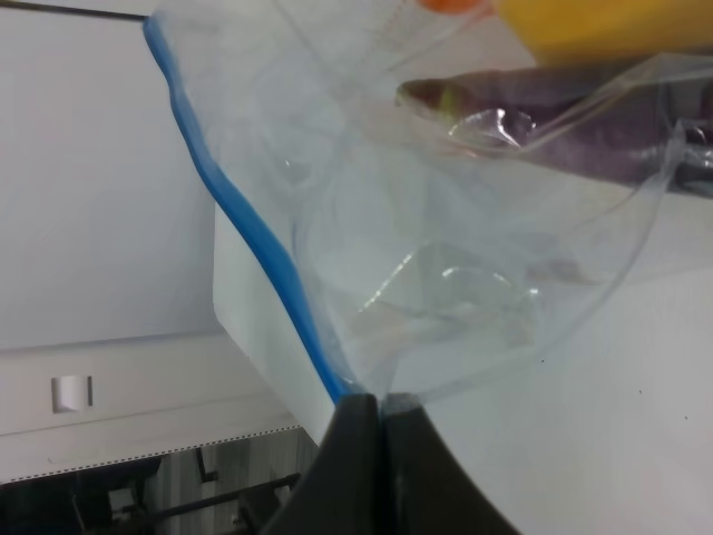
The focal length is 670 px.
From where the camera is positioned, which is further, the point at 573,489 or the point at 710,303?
the point at 573,489

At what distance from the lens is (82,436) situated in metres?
1.454

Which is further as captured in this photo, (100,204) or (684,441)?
(100,204)

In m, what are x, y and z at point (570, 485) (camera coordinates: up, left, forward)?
(-0.095, -0.096, 0.301)

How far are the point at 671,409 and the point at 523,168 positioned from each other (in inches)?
4.63

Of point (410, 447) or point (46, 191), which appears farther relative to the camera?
point (46, 191)

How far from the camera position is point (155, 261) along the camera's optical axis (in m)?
0.864

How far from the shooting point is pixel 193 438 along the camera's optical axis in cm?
160.7

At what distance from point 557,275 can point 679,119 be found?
8.5 cm

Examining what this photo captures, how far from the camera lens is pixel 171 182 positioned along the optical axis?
0.814 metres

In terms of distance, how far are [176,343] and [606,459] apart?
1249 mm

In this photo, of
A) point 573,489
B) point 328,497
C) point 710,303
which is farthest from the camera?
point 573,489

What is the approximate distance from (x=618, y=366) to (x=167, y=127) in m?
0.630

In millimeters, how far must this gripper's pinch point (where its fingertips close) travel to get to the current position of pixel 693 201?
180

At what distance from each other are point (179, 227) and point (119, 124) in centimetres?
15.4

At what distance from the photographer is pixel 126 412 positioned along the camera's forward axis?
1.471 m

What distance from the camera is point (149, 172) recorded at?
796 mm

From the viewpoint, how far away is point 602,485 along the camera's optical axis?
286 millimetres

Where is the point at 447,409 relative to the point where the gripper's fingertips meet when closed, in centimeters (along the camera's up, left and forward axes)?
(-4.6, -4.7, 25.6)

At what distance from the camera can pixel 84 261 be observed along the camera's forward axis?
2.691 ft

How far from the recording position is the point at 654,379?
26.2 centimetres

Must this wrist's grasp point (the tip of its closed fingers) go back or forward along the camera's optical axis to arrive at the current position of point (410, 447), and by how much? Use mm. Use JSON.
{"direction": "back", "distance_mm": 24}

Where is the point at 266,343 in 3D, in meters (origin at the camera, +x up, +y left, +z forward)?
(-0.065, 0.079, 0.606)

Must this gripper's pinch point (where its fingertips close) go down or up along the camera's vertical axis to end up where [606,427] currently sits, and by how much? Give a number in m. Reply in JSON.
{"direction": "down", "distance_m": 0.034}

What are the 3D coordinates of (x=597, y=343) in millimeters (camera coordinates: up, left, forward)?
(-30, -102, 284)

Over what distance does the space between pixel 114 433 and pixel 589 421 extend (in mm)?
1386

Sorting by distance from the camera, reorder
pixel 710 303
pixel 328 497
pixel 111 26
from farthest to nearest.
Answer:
pixel 111 26, pixel 710 303, pixel 328 497
